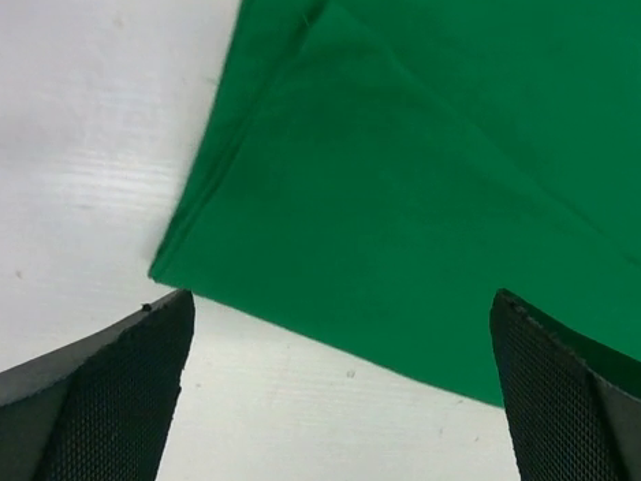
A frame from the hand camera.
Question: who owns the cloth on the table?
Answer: Can't tell who owns it from a photo.

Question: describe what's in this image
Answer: A piece of green fabric lies on a pale, whitish surface, with two dark textured gripper fingers at the lower left and lower right.

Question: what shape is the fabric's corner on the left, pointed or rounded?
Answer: It's pointed, close to a right angle.

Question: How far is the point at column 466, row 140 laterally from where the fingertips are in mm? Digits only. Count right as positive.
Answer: +51

